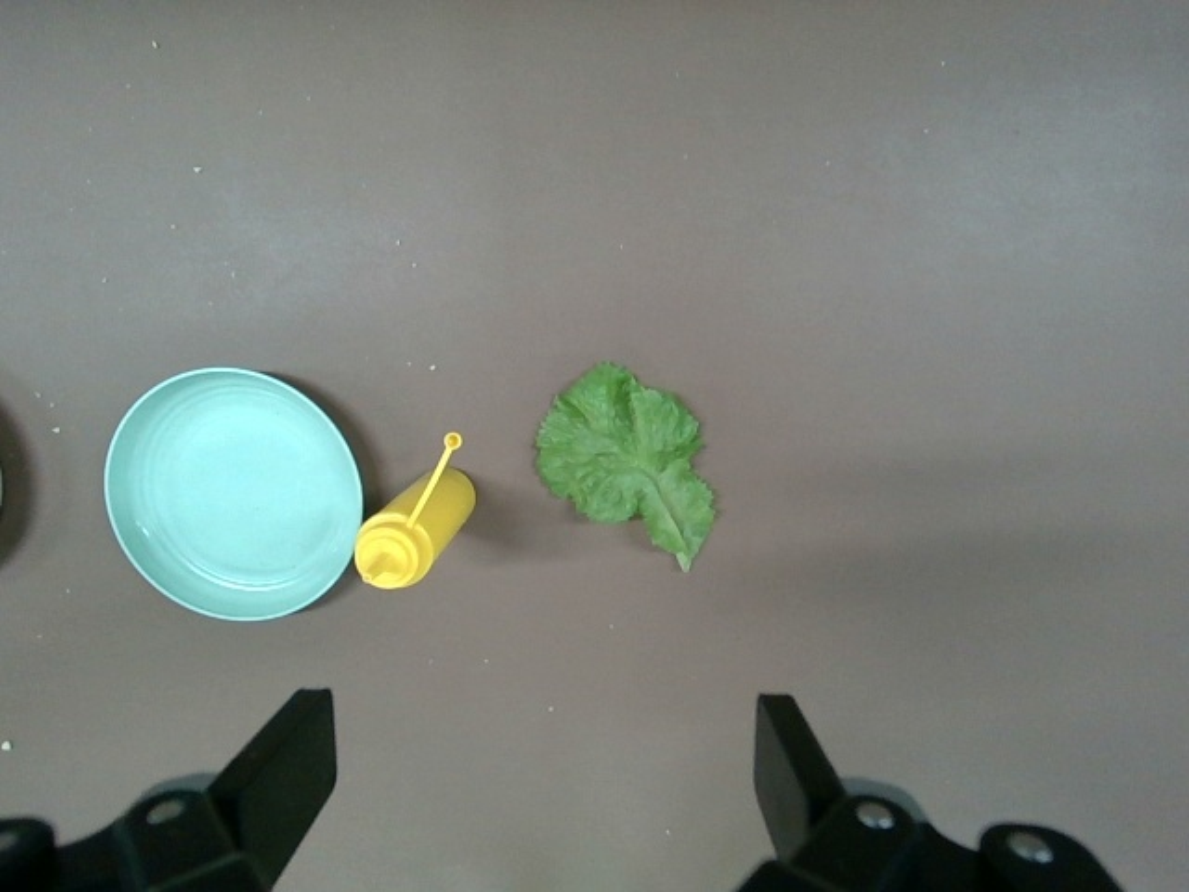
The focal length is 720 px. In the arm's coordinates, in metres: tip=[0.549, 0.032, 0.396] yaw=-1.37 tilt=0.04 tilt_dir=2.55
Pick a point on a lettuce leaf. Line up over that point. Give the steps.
Lettuce leaf: at (617, 441)
Going straight down, the gripper lands at: (594, 454)
Gap right in the image ≈ 0.017 m
Gap up in the image ≈ 0.010 m
Image right, in the arm's axes = (cos(yaw), sin(yaw)) = (cos(-1.37), sin(-1.37)) = (0.199, -0.980)
Image up, in the arm's axes = (-sin(yaw), cos(yaw)) = (0.980, 0.199)
Move = gap right × image right + gap up × image up = 0.017 × (0.199, -0.980) + 0.010 × (0.980, 0.199) = (0.013, -0.015) m
Goal = tip + move = (0.549, 0.032) + (0.013, -0.015) = (0.562, 0.017) m
Length of the move = √(0.013² + (-0.015)²) = 0.01985 m
Lined up before moving (within 0.02 m)? 0.01985 < 0.02, so yes
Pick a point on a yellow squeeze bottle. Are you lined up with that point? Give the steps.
Yellow squeeze bottle: at (402, 539)
Going straight down, the gripper lands at: (594, 454)
Gap right in the image ≈ -0.108 m
Gap up in the image ≈ -0.027 m
Image right, in the arm's axes = (cos(yaw), sin(yaw)) = (cos(-1.37), sin(-1.37)) = (0.199, -0.980)
Image up, in the arm's axes = (-sin(yaw), cos(yaw)) = (0.980, 0.199)
Move = gap right × image right + gap up × image up = -0.108 × (0.199, -0.980) + (-0.027) × (0.980, 0.199) = (-0.048, 0.100) m
Goal = tip + move = (0.549, 0.032) + (-0.048, 0.100) = (0.501, 0.132) m
Length of the move = √((-0.048)² + 0.100²) = 0.111 m
Lined up (within 0.02 m)? 0.111 ≥ 0.02, so no
